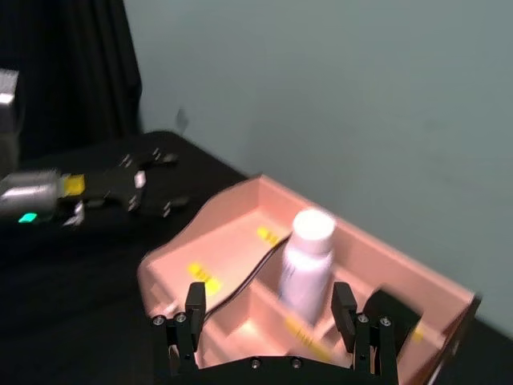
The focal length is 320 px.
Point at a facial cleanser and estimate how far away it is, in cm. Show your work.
Pixel: (306, 261)
Opposite edges: (282, 263), (331, 269)
Size in pixels = sqrt((331 - 282)^2 + (269 - 263)^2) = 49 px
Real size ≈ 4.2 cm
Depth = focal length * real size / size in pixels = 320 * 4.2 / 49 = 27.4 cm
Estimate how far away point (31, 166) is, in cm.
70.2
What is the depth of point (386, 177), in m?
0.466
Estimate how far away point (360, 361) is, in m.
0.121
